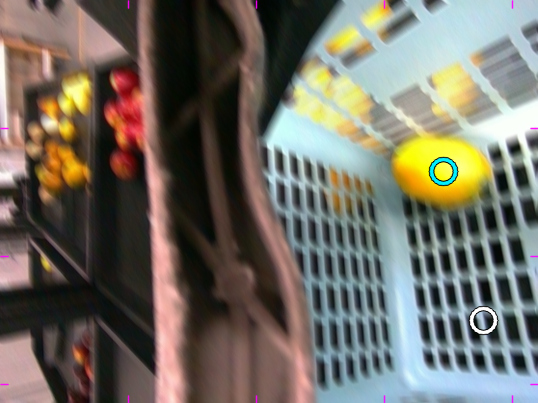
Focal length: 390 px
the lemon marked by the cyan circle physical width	0.072 metres
